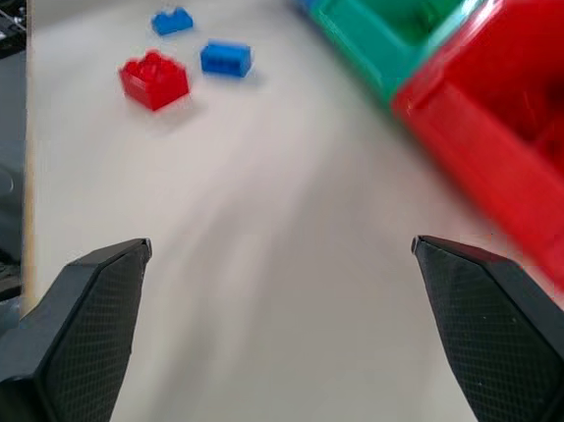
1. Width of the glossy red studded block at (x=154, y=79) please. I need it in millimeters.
about 41 millimeters
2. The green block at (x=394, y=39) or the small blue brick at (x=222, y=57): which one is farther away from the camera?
the small blue brick
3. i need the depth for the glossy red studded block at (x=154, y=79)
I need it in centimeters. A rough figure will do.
about 24 centimeters
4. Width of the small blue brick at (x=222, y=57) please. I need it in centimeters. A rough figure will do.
about 2 centimeters
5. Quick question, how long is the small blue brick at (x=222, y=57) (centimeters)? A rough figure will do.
about 4 centimeters
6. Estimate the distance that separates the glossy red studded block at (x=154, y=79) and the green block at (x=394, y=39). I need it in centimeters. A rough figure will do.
about 14 centimeters
